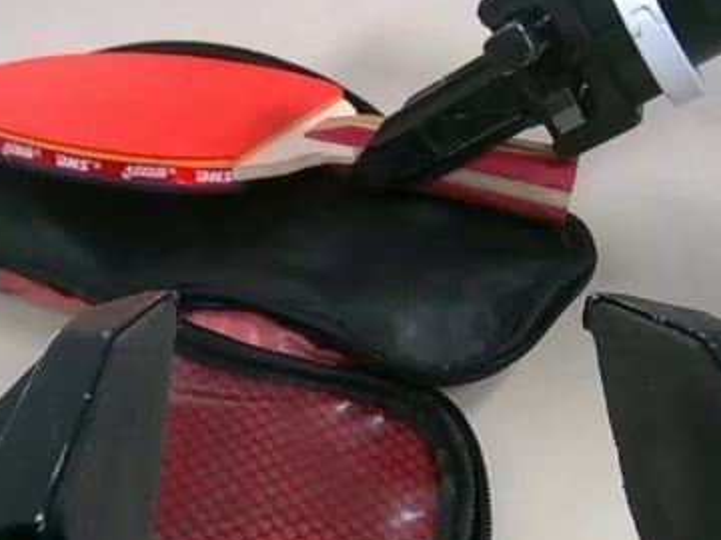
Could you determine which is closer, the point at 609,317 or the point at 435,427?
the point at 609,317

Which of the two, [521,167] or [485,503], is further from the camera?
[521,167]

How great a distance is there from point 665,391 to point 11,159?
10.05 inches

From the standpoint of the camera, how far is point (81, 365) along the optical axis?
0.072 m

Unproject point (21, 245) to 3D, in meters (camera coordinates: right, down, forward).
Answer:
(-0.127, -0.009, 0.290)

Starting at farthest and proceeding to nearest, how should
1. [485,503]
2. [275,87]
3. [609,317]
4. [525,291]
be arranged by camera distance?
[275,87]
[525,291]
[485,503]
[609,317]

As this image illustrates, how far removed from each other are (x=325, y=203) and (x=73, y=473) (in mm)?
239

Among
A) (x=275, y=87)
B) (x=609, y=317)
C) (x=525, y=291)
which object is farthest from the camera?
(x=275, y=87)

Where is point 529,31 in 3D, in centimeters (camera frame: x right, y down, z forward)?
(4.9, -7.0, 23.3)

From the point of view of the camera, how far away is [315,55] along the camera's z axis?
402 millimetres

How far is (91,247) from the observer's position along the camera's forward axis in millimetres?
291

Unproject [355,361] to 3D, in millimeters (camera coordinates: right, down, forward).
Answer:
(-2, 27, 233)

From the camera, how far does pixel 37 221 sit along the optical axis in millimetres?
306

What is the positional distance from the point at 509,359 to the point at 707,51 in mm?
109

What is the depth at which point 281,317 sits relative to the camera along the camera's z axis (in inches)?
9.69

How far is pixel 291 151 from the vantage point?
291mm

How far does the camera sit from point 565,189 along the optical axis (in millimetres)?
276

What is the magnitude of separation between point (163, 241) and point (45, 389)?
0.743 ft

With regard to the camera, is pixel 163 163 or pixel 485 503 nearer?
pixel 485 503

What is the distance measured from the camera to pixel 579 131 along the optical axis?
10.14 inches

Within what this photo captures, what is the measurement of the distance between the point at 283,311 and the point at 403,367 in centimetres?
4.4

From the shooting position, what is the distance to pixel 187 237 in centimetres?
29.0

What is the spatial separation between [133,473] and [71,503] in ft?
0.054
